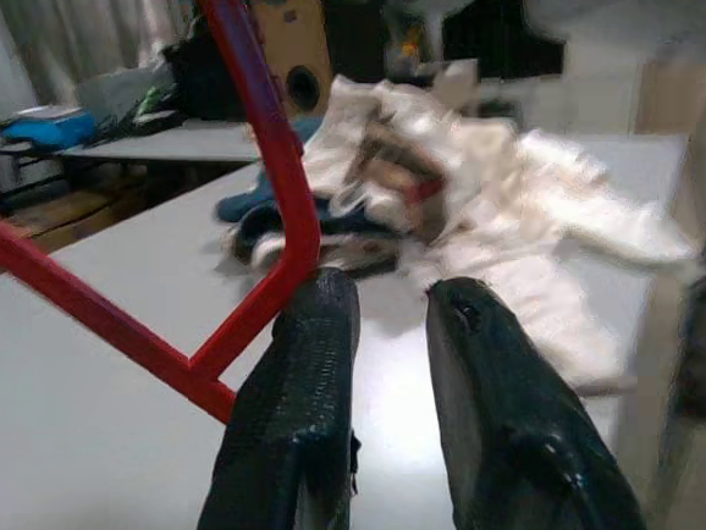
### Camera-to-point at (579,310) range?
It's 33.8 cm away.

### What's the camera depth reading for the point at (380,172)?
Its depth is about 46.3 cm.

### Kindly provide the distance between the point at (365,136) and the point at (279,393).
Just about 44.9 cm.

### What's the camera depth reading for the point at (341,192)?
It's 47.7 cm away.

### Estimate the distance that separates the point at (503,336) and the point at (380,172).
Around 40.2 cm, point to point.

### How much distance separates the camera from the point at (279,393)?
Around 6.3 cm.

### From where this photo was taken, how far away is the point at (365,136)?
The depth is 48.9 cm.

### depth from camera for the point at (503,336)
That's 7.3 cm.

